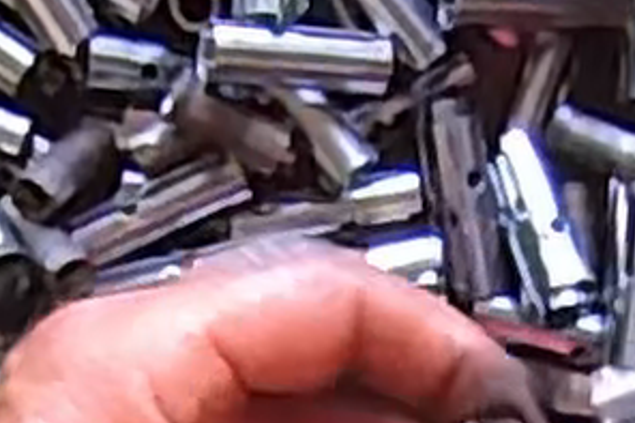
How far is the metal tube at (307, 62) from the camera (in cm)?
31.5
